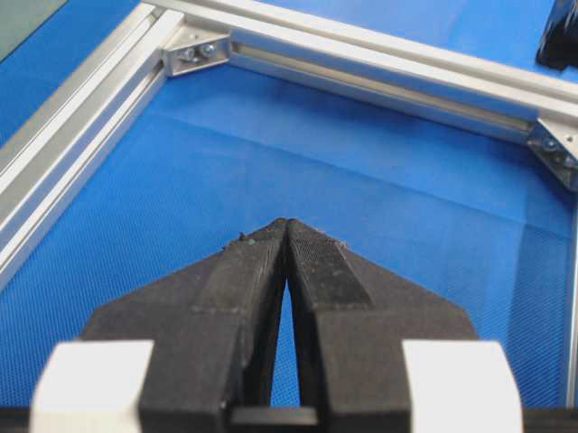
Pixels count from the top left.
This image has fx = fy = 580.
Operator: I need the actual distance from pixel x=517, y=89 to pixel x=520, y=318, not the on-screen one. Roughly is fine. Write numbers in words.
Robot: Thirteen centimetres
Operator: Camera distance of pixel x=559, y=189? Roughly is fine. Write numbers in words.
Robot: Thirty centimetres
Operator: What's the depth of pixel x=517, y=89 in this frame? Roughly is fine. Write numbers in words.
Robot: Thirty-one centimetres
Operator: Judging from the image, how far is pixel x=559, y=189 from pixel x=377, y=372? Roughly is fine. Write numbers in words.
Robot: Twenty-seven centimetres
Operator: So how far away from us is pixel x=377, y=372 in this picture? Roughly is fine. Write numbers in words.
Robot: Seven centimetres
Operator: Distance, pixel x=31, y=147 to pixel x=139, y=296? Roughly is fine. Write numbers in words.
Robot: Twenty-one centimetres
